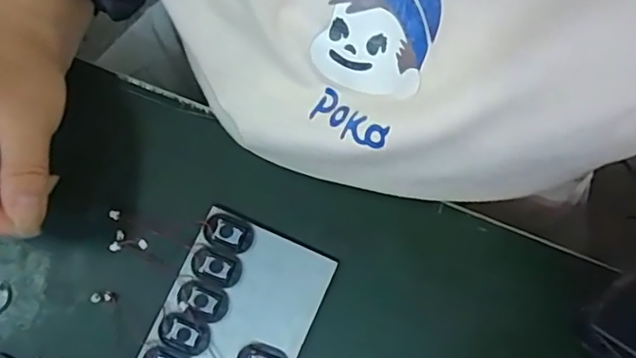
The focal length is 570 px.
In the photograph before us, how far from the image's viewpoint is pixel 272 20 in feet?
0.870

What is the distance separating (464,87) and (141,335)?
220 mm

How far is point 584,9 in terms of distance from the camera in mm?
184

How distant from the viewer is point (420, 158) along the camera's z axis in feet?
0.868

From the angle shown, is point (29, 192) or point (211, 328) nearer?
point (29, 192)

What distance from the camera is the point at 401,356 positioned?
32.5 centimetres

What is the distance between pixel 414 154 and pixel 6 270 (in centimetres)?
24.2

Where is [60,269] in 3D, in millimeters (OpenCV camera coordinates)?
(-147, 51, 327)

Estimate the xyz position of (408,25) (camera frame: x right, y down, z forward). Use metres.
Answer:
(0.038, -0.064, 0.241)

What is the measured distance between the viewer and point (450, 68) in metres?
0.223

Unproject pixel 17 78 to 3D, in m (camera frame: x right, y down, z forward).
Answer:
(-0.147, -0.049, 0.282)

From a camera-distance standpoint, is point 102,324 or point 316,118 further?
point 102,324

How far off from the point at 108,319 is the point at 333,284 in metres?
0.128

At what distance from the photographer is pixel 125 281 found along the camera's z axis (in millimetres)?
326

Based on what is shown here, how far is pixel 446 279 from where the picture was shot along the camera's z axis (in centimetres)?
33.4

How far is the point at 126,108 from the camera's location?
0.345 metres

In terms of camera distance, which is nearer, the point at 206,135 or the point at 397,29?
the point at 397,29

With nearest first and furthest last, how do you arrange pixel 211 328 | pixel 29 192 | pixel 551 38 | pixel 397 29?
pixel 551 38 < pixel 397 29 < pixel 29 192 < pixel 211 328

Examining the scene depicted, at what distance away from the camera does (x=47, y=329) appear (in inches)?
12.67

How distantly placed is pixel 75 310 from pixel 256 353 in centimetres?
10.5

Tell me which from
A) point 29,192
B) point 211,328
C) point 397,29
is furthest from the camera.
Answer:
point 211,328

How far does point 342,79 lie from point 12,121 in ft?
0.519

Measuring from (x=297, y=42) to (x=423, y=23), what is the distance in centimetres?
6.2
